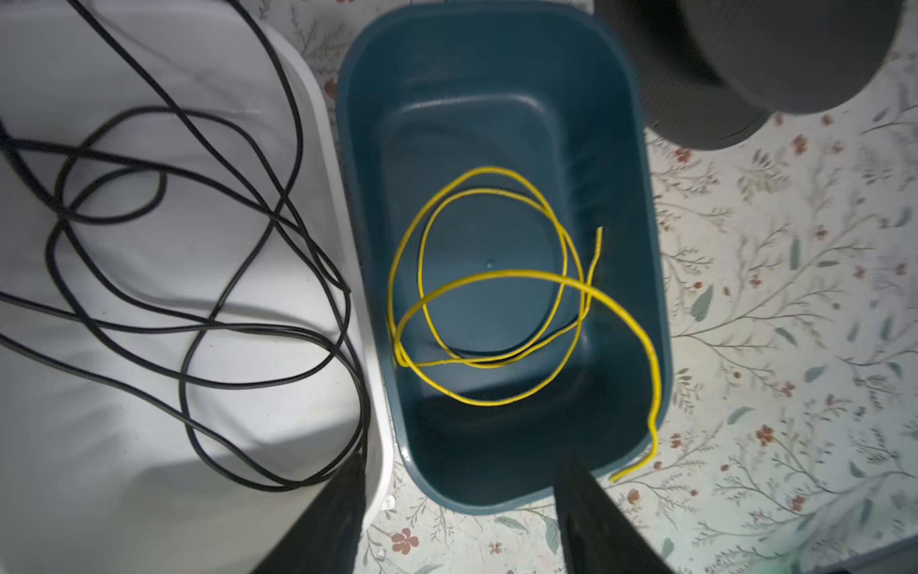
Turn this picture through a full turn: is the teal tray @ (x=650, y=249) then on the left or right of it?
right

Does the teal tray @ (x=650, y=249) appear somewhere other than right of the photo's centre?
no

